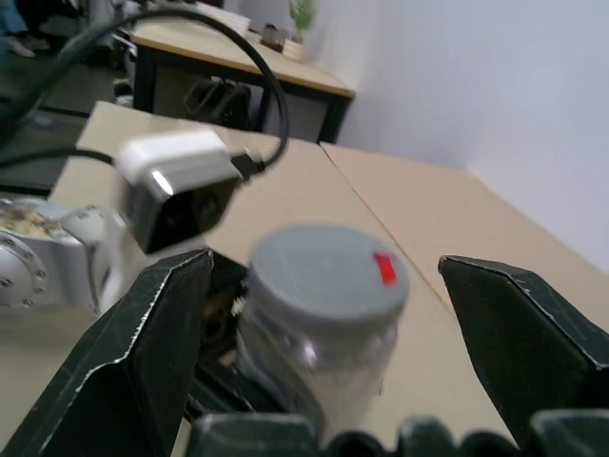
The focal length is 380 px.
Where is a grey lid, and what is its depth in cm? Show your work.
Pixel: (316, 281)
Edges: (248, 279), (407, 279)
Size in the image = 407 - 248 = 159 px
True size ≈ 4.7 cm
Depth = focal length · true size / size in the image = 380 · 4.7 / 159 = 11.2 cm
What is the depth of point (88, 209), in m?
0.217
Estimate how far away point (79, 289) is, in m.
0.213
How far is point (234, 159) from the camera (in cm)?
16.7
